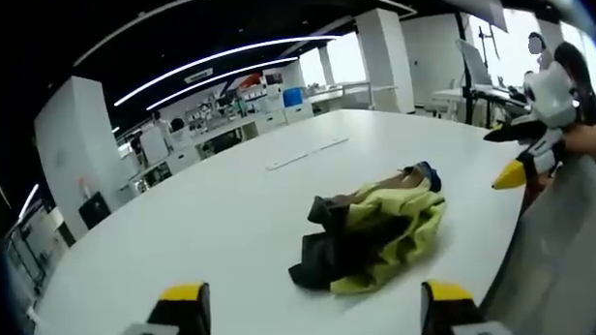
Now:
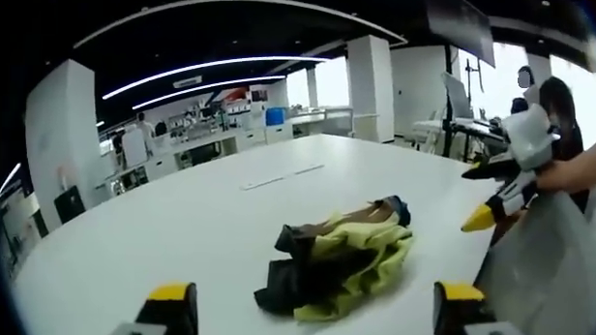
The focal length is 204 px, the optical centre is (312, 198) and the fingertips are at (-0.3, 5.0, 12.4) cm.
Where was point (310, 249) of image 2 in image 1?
[344, 218]
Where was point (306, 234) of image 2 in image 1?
[339, 204]
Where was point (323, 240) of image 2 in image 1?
[357, 208]
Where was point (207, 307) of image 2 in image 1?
[238, 292]
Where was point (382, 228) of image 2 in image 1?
[415, 193]
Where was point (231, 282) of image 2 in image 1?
[263, 263]
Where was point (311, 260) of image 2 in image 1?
[345, 231]
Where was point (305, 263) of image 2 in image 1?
[340, 234]
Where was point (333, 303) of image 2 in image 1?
[370, 274]
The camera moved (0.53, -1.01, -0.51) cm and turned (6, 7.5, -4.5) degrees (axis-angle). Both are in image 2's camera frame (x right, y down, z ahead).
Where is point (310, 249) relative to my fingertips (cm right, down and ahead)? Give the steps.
Same point in image 1: (344, 218)
Lens distortion: small
Without the rotation = (344, 218) rotated by (-6, -7.5, 4.5) degrees = (315, 241)
Shift in y = 241 - 249 = -8 px, too small to triangulate
Estimated depth: about 21.0 cm
Right of the camera: about -0.3 cm
Down from the camera: about 5.4 cm
From the fingertips = (right, down, depth) - fingertips = (-0.3, 5.4, 21.0) - (-0.3, 5.0, 12.4) = (0.0, 0.4, 8.6) cm
Between the fingers? no
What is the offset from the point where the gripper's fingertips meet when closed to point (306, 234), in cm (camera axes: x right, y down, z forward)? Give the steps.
Same point in image 1: (339, 204)
Lens distortion: small
Without the rotation = (339, 204) rotated by (-6, -7.5, 4.5) degrees = (311, 226)
Shift in y = 226 - 234 = -8 px, too small to triangulate
Estimated depth: about 22.1 cm
Right of the camera = (x - centre x) * depth / focal length = (306 - 312) * 22.1 / 204 = -0.7 cm
Down from the camera = (y - centre y) * depth / focal length = (234 - 198) * 22.1 / 204 = 3.9 cm
From the fingertips = (right, down, depth) - fingertips = (-0.7, 3.9, 22.1) - (-0.3, 5.0, 12.4) = (-0.4, -1.1, 9.7) cm
Between the fingers? no
